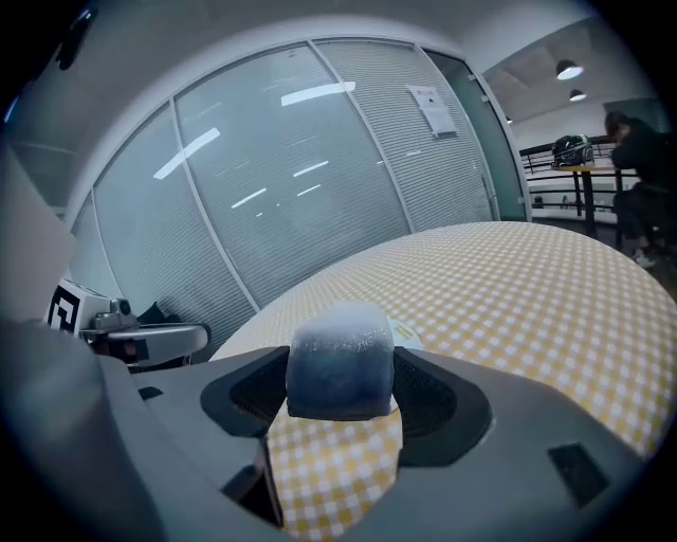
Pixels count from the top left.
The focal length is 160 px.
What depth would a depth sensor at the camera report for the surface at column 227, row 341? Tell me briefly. The camera is 0.458 meters from the surface at column 227, row 341.
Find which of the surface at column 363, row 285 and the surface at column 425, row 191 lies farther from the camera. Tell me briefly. The surface at column 425, row 191 is more distant.
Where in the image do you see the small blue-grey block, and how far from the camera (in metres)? column 342, row 358, 0.078 meters
